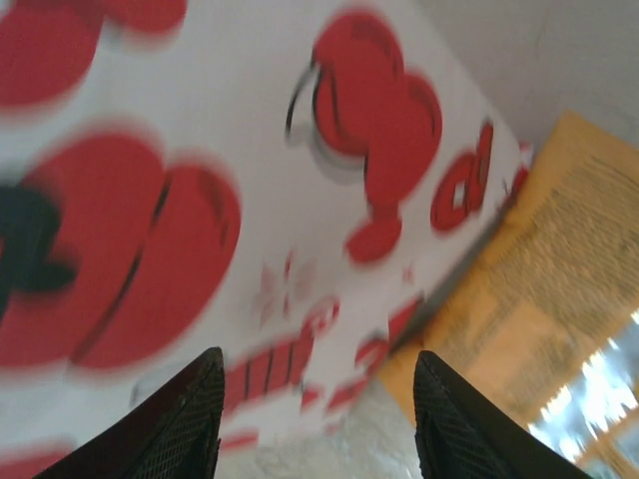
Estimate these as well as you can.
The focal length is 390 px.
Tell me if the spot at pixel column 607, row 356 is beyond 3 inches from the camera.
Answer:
yep
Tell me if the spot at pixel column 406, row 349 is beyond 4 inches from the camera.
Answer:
yep
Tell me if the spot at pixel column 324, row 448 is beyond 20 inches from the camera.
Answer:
nope
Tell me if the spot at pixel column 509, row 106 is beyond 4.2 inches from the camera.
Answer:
yep
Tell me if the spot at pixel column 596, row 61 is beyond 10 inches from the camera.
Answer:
nope
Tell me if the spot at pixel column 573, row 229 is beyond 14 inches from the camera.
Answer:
nope
